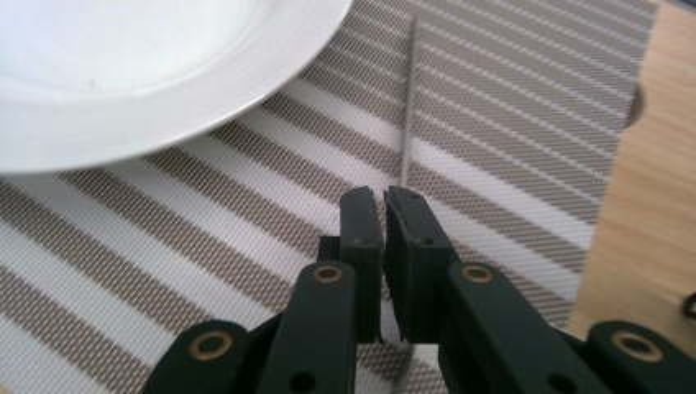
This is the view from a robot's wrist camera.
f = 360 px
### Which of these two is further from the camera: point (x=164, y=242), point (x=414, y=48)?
point (x=414, y=48)

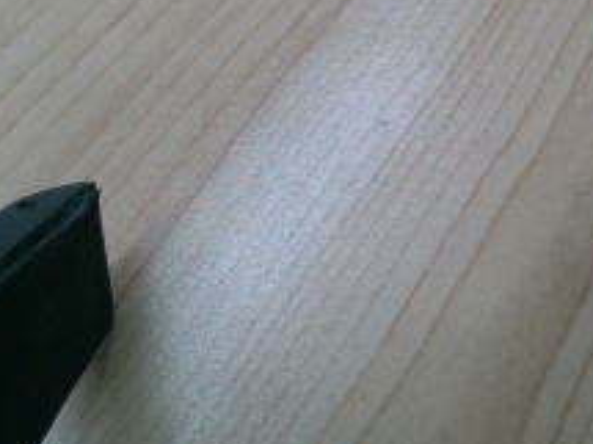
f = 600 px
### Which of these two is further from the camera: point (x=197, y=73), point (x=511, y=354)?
point (x=197, y=73)

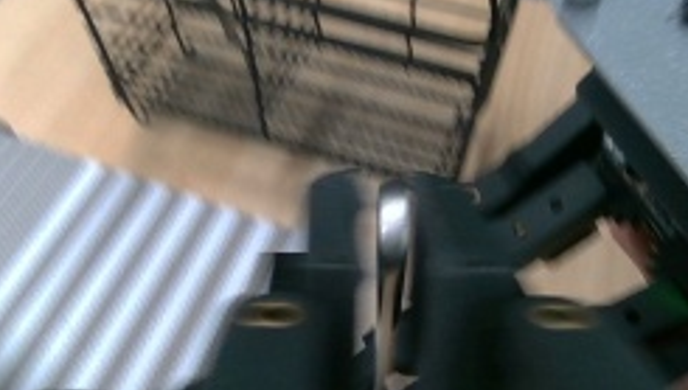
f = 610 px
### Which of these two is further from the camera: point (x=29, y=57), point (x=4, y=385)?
point (x=29, y=57)

